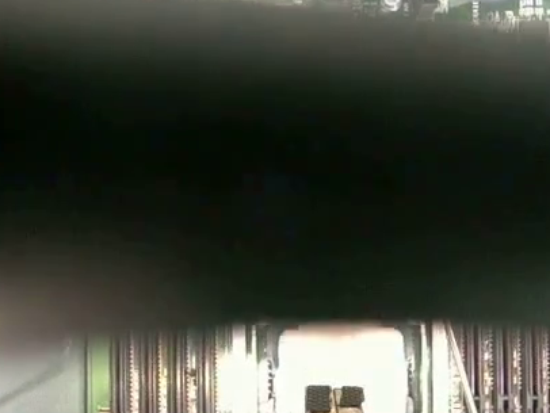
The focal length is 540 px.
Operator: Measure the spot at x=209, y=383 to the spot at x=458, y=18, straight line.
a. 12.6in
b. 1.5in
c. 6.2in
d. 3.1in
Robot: c.
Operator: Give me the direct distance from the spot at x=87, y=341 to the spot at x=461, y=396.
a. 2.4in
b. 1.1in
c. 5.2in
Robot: c.
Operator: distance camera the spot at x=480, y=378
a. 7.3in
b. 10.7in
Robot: a.
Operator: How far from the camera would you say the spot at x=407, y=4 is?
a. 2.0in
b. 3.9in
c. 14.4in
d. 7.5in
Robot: d.
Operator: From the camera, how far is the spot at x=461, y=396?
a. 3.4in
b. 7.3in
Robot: b.
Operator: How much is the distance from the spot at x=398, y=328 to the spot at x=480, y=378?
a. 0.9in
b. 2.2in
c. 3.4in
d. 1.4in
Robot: d.
